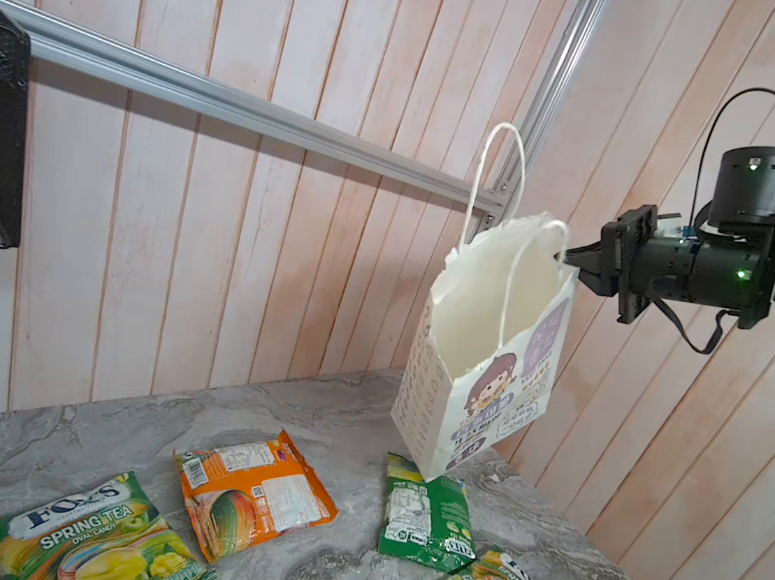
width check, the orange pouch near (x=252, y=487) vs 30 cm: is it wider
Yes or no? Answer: no
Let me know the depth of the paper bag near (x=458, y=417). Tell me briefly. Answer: 49.7 cm or so.
